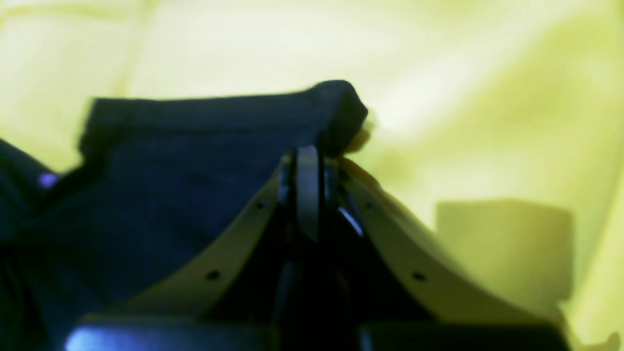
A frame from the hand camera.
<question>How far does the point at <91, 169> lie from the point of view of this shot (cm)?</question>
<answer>15.8 cm</answer>
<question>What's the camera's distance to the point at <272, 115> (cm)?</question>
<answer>13.0 cm</answer>
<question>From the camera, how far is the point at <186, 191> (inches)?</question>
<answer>5.6 in</answer>
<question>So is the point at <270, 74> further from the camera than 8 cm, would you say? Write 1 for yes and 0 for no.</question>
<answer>1</answer>
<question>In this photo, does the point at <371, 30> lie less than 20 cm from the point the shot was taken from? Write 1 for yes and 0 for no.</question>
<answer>1</answer>
